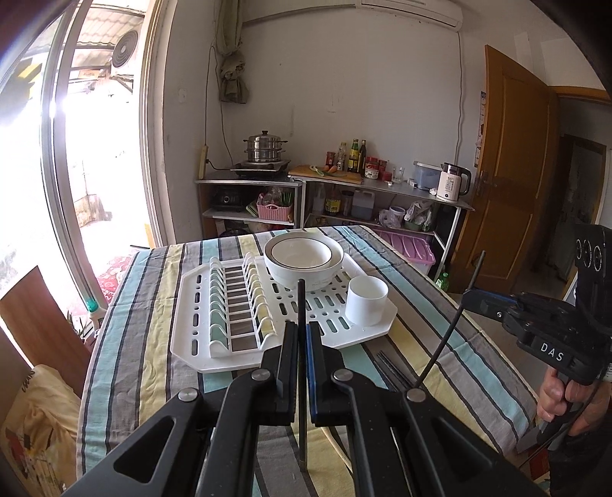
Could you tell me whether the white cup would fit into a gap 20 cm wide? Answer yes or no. Yes.
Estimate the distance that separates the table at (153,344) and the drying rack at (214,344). 13.3 cm.
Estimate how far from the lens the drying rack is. 30.5 cm.
